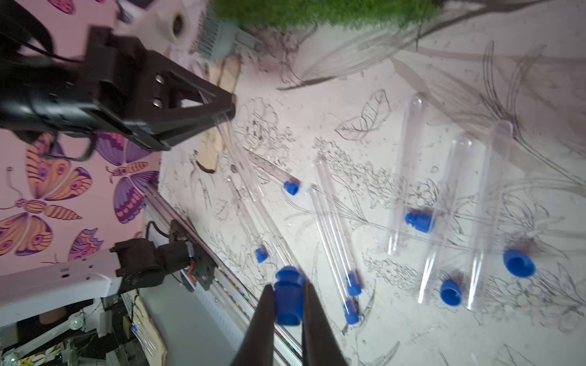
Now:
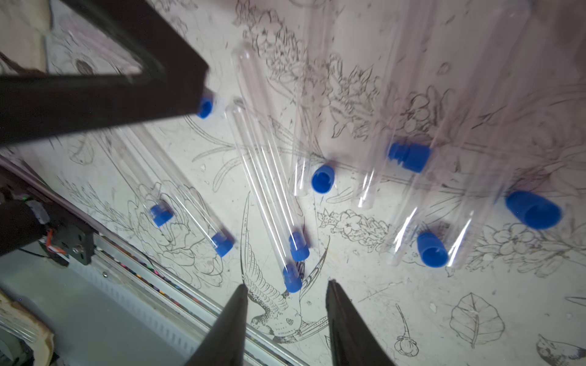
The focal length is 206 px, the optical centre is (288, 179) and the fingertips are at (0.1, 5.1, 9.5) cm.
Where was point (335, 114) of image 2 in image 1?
[371, 194]
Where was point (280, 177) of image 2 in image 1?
[339, 232]
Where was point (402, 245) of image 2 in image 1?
[431, 291]
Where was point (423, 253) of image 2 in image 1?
[440, 293]
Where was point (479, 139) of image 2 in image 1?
[470, 212]
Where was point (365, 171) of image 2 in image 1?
[394, 231]
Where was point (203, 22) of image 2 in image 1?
[297, 147]
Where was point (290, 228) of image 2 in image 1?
[346, 271]
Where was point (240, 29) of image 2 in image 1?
[316, 150]
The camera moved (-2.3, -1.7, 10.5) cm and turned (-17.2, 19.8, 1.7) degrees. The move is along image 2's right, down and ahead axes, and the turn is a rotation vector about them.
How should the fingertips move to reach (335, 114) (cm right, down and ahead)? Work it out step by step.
Same point in image 1: (371, 194)
Lens distortion: small
With the camera's turn undone = (371, 194) rotated by (17.2, -19.8, -1.7) degrees = (296, 131)
Disparity in x = 296 - 335 = -39 px
Pixels from centre = 296 - 288 = 8 px
Depth = (focal length * move right - pixels from centre * move ahead) / disparity = (206 * (-2.3) - 8 * 10.5) / (-39) = (-473.8 - 84) / (-39) = -557.8 / (-39) = 14.3 cm
Right of the camera ~ 3.3 cm
Down from the camera ~ -4.2 cm
Offset = (right, down, depth) - fingertips = (3.3, -4.2, 14.3) - (0.1, 5.1, 9.5) = (3.2, -9.3, 4.8) cm
Between the fingers? no
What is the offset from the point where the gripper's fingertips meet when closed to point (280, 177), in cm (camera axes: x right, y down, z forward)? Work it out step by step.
Same point in image 1: (339, 232)
Lens distortion: small
With the camera's turn undone = (339, 232) rotated by (17.2, -19.8, -1.7) degrees = (266, 168)
Disparity in x = 266 - 280 = -14 px
Pixels from centre = 266 - 288 = -22 px
Depth = (focal length * move right - pixels from centre * move ahead) / disparity = (206 * (-2.3) - (-22) * 10.5) / (-14) = (-473.8 - (-231)) / (-14) = -242.8 / (-14) = 17.3 cm
Right of the camera = (x - centre x) * depth / focal length = (280 - 288) * 17.3 / 206 = -0.7 cm
Down from the camera = (y - centre y) * depth / focal length = (177 - 179) * 17.3 / 206 = -0.2 cm
Offset = (right, down, depth) - fingertips = (-0.7, -0.2, 17.3) - (0.1, 5.1, 9.5) = (-0.8, -5.3, 7.8) cm
Between the fingers? no
